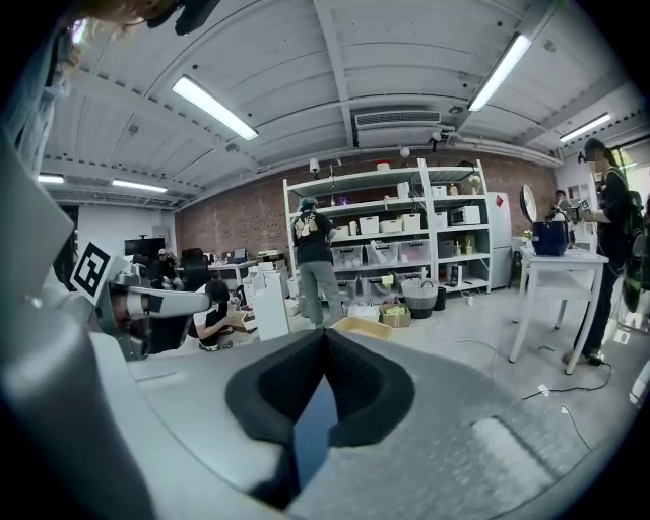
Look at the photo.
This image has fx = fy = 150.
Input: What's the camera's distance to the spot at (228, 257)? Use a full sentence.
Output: Relative to the camera, the spot at (228, 257) sits at a depth of 10.4 ft.
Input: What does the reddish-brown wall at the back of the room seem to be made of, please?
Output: Brick
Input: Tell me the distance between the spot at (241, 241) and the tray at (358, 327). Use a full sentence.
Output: Measured in 3D, the distance from the spot at (241, 241) to the tray at (358, 327) is 11.1 ft.
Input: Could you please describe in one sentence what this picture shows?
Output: A fisheye view from a gripper shows a busy indoor workspace with several people, storage shelves, a small white table and a brick wall under a white ceiling with strip lights.
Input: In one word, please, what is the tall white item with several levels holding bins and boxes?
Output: Shelf
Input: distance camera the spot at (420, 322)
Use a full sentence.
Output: In camera coordinates, the spot at (420, 322) has a depth of 4.7 ft.
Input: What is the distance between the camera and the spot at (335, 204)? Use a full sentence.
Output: In this image, the depth of the spot at (335, 204) is roughly 7.4 ft.
